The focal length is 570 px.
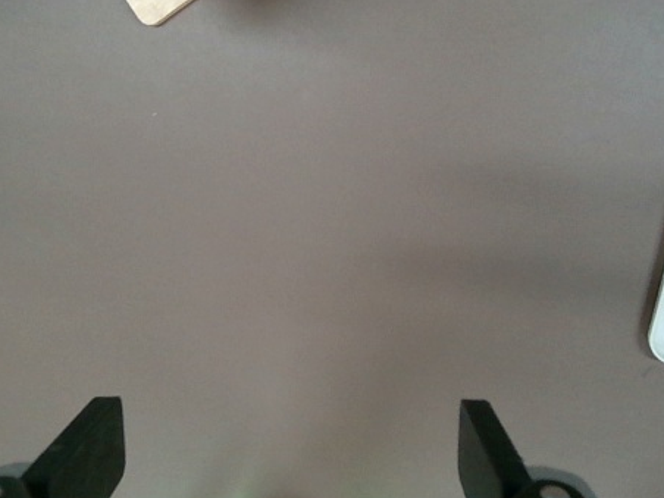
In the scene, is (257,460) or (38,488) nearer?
(38,488)

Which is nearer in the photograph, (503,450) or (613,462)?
(503,450)

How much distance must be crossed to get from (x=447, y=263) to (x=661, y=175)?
242 mm

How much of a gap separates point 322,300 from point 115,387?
28.1 cm

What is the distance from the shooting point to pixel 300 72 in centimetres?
58.7

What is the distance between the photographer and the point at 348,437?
70.3 centimetres

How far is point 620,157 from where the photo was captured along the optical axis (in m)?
0.591

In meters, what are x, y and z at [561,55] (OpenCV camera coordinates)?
(0.233, -0.197, 0.566)

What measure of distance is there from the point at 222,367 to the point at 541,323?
373 mm

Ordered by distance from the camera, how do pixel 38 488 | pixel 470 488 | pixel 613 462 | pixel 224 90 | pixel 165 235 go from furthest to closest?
pixel 613 462 → pixel 165 235 → pixel 224 90 → pixel 470 488 → pixel 38 488

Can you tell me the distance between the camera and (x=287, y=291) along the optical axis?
0.655 m

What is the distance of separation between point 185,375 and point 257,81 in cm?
35.7

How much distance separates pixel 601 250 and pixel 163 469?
0.587 metres

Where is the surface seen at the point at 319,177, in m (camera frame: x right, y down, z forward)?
(-0.014, -0.079, 0.616)

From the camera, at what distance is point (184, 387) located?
27.46 inches

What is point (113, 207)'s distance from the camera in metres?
0.640

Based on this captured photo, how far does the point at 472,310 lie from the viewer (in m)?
0.648

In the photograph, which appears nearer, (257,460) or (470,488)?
(470,488)

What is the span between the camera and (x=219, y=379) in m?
0.691

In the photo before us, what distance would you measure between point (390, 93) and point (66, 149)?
36.2cm

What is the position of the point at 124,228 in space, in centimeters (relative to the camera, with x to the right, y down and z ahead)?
(-23.7, -2.4, 64.6)

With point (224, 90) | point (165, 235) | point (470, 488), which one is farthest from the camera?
point (165, 235)

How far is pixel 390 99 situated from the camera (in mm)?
589
